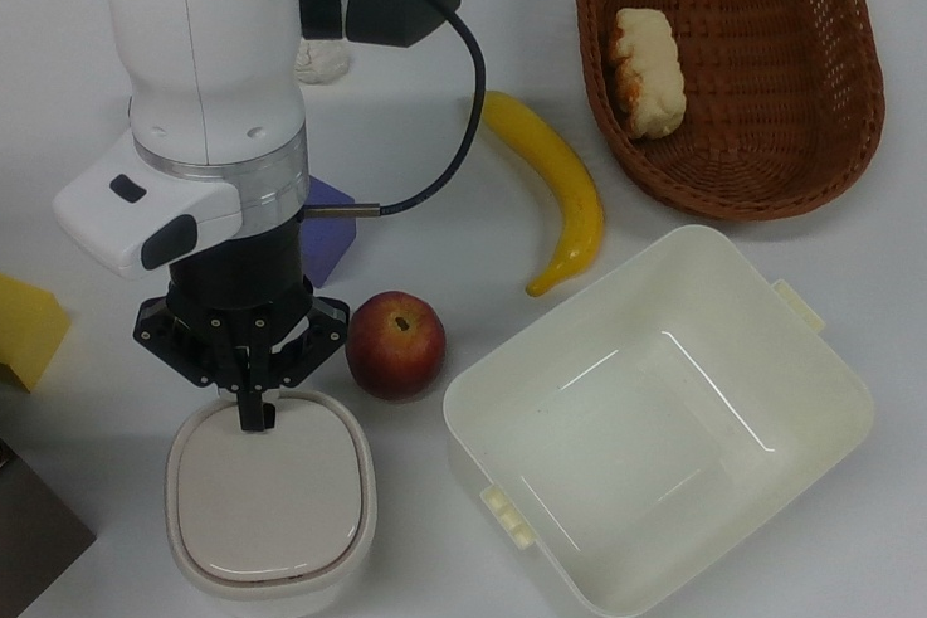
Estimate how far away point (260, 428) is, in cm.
70.9
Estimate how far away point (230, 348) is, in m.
0.653
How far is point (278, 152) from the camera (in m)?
0.546
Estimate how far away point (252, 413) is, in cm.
71.1
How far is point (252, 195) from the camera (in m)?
0.551
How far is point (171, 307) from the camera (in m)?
0.642
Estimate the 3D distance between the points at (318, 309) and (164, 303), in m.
0.090
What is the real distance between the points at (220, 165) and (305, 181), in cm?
5.9
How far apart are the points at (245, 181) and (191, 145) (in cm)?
3.2
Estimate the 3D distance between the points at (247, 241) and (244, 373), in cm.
12.9
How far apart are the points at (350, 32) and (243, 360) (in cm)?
21.7
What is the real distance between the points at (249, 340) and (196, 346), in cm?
4.7
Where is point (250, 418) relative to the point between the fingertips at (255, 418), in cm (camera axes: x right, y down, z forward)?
-0.2, -0.1, -0.9
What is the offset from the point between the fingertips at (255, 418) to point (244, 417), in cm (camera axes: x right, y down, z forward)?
-0.5, -0.3, -1.8
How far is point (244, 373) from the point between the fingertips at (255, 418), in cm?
4.5
